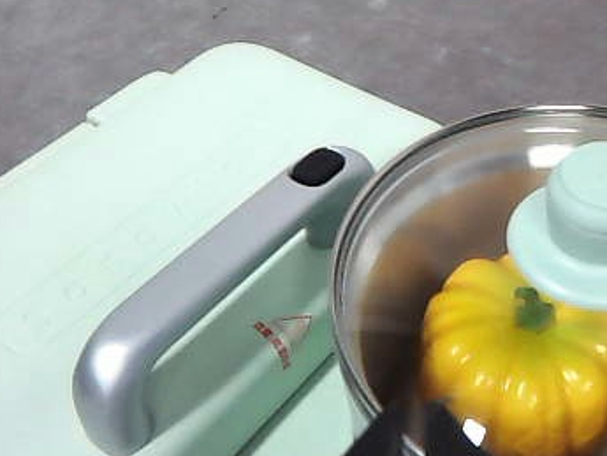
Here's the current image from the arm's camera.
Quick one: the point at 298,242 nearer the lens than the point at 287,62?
yes
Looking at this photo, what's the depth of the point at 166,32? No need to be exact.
61 cm
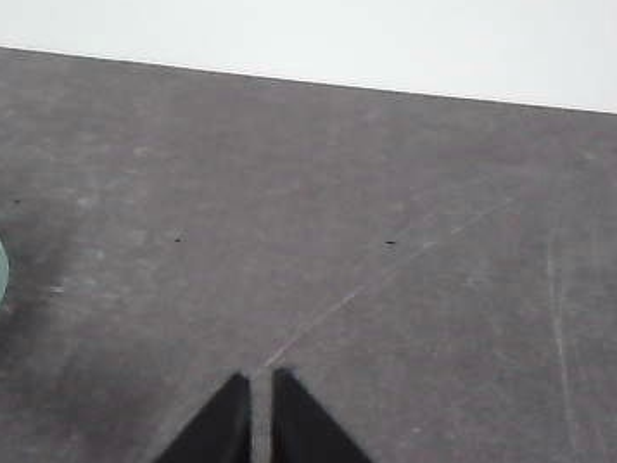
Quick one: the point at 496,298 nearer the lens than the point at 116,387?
no
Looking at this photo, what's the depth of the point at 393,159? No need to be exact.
59 cm
